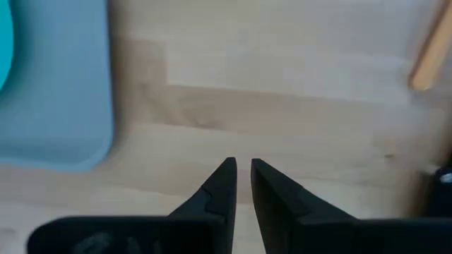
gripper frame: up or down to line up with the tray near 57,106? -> down
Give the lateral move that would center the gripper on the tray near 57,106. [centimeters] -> 22.4 left
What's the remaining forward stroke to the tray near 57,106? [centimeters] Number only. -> 18.3
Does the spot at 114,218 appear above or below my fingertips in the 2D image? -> below
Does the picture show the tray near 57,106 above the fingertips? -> yes
